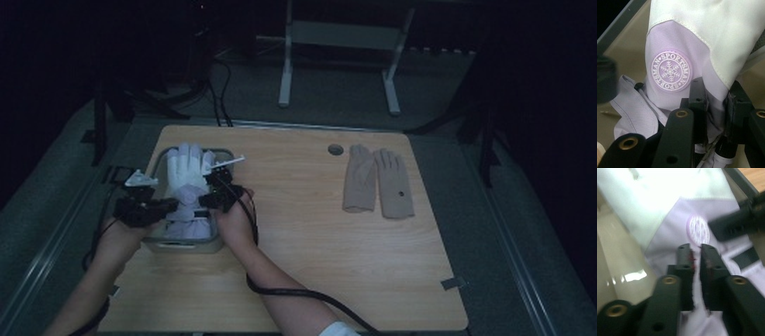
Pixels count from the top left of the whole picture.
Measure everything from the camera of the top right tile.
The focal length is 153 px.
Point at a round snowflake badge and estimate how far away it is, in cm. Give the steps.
Pixel: (671, 71)
Opposite edges: (671, 51), (671, 90)
Apparent span = 90 - 51 = 39 px
True span ≈ 2.3 cm
Depth = focal length · true span / apparent span = 153 · 2.3 / 39 = 9.0 cm
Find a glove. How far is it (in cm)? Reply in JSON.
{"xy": [714, 115], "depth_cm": 8.8}
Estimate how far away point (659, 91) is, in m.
0.093
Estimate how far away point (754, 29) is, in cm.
7.3
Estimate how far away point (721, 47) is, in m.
0.080
